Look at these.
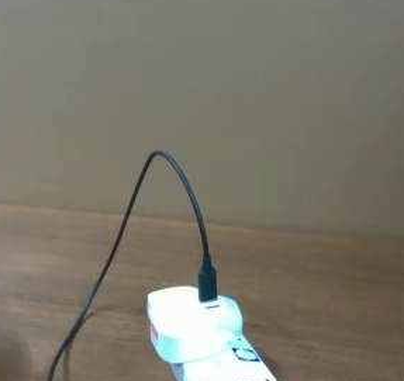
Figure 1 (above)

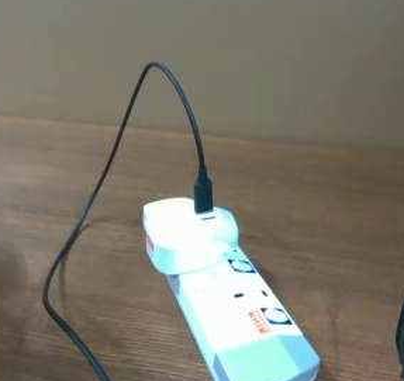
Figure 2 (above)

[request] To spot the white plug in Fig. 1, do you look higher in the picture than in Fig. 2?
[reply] No
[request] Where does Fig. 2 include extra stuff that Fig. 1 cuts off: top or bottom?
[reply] Bottom
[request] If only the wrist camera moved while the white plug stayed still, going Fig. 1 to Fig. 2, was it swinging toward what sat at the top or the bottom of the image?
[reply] The bottom
